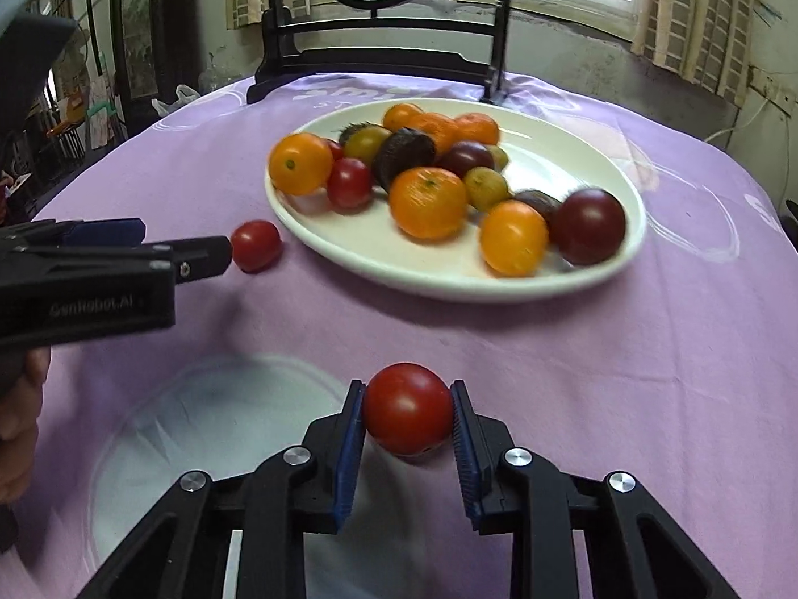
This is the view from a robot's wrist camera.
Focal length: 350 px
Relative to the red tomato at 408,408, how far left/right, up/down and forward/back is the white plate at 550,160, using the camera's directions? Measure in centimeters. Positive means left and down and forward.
-11.9, -15.2, 15.9

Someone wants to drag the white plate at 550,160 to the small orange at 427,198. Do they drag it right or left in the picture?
left

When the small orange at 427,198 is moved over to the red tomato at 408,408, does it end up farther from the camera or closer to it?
closer

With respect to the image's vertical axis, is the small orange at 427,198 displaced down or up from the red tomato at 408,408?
up

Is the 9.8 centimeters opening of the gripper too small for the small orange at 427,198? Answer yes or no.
no

